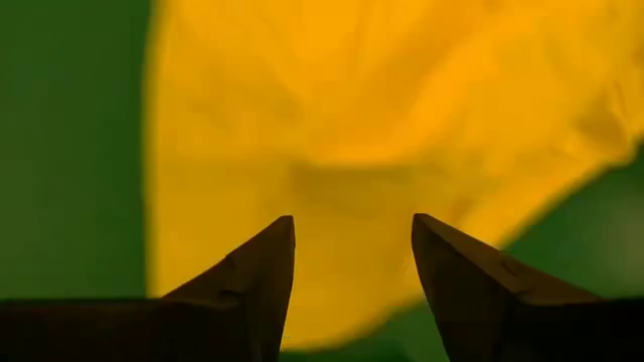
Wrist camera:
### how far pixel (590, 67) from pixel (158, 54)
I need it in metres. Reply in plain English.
The segment joining pixel (590, 67) and pixel (158, 54) has a length of 0.228m.

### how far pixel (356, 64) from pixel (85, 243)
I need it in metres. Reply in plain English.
The segment joining pixel (356, 64) and pixel (85, 243) has a length of 0.146m.

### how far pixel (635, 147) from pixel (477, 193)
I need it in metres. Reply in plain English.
The segment joining pixel (635, 147) and pixel (477, 193) has a length of 0.112m.

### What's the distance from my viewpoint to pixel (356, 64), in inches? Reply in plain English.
The camera is separated from pixel (356, 64) by 6.2in.

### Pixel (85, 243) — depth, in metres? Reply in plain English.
The depth of pixel (85, 243) is 0.139m.

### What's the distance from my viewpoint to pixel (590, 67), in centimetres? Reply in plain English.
The camera sees pixel (590, 67) at a depth of 18.4cm.

